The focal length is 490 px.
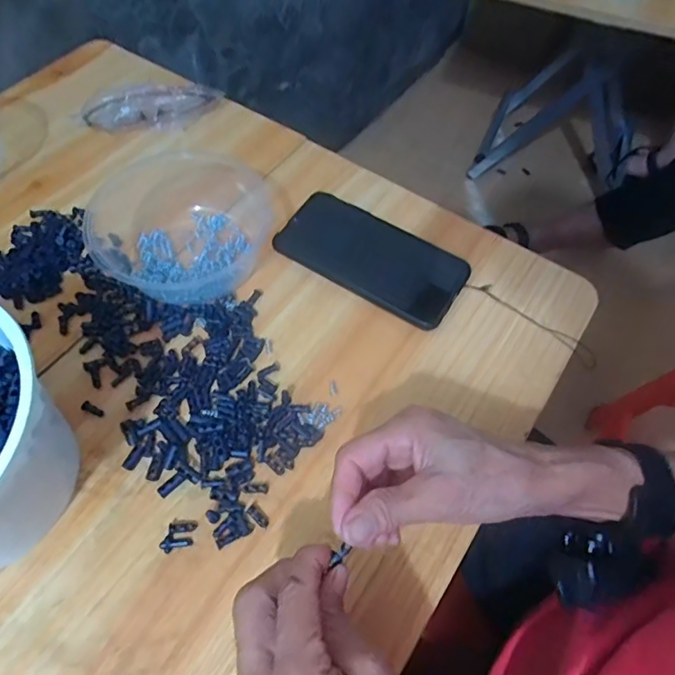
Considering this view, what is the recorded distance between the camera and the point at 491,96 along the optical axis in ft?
4.699

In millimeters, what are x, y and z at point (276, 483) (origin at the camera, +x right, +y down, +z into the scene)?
(-42, 100, 339)

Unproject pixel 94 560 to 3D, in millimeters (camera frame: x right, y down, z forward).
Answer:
(-155, 142, 315)

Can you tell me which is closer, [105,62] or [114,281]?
[114,281]

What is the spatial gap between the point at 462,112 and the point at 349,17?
1.665ft

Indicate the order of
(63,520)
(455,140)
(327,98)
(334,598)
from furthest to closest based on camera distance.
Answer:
1. (455,140)
2. (327,98)
3. (63,520)
4. (334,598)

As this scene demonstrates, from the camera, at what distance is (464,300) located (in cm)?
41.7

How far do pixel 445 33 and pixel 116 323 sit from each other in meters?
1.211

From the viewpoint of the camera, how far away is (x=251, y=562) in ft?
1.034

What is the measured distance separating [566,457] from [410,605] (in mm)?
131

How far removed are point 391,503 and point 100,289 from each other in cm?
30.3

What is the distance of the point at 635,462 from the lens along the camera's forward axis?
278 mm

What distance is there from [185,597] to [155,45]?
2.277 ft

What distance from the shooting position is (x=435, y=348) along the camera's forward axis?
394mm

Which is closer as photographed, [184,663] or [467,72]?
[184,663]

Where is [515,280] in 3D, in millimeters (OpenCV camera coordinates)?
(157, -50, 434)

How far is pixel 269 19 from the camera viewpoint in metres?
0.821

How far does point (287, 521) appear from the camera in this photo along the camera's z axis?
32.6 cm

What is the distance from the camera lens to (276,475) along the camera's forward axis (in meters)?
0.341

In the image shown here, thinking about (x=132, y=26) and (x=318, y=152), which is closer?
(x=318, y=152)

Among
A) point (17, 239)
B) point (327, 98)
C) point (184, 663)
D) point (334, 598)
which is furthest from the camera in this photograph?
point (327, 98)

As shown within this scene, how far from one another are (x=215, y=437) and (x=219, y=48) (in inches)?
27.07

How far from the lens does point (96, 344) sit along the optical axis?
0.389m
